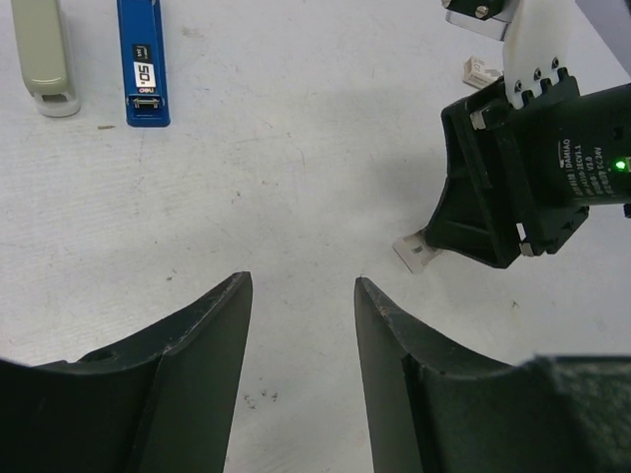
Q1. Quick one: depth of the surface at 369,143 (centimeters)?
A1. about 37.4 centimeters

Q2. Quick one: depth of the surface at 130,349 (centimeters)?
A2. about 7.7 centimeters

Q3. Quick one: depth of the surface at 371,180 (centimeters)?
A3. about 35.7 centimeters

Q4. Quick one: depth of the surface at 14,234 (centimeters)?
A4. about 25.2 centimeters

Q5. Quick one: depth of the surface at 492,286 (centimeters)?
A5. about 35.1 centimeters

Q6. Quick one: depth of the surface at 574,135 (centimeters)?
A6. about 18.4 centimeters

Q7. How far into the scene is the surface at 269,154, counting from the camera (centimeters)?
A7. about 33.4 centimeters

